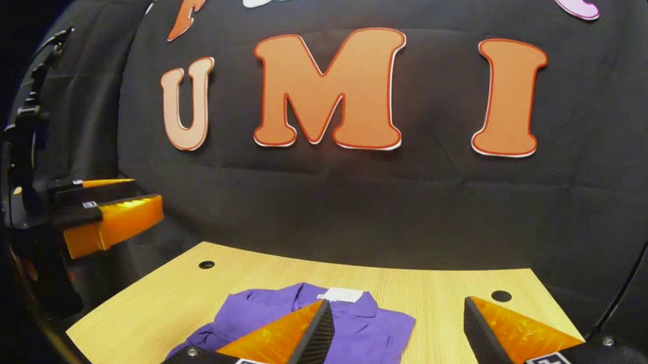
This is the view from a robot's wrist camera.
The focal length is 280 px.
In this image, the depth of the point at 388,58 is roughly 0.508 m.
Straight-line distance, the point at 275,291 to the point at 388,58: 0.656 m.
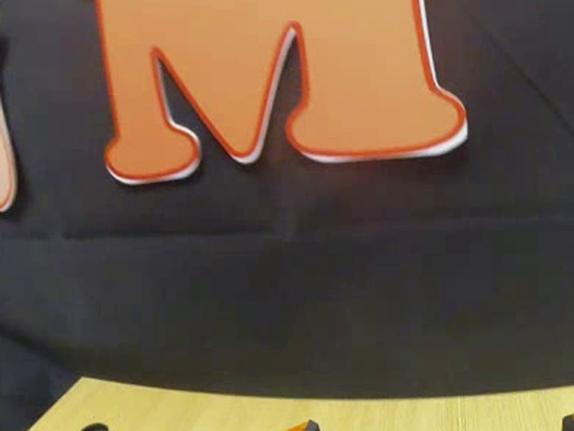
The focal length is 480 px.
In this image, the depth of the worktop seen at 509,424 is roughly 0.476 m.
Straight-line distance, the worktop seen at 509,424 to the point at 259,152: 0.461 m.
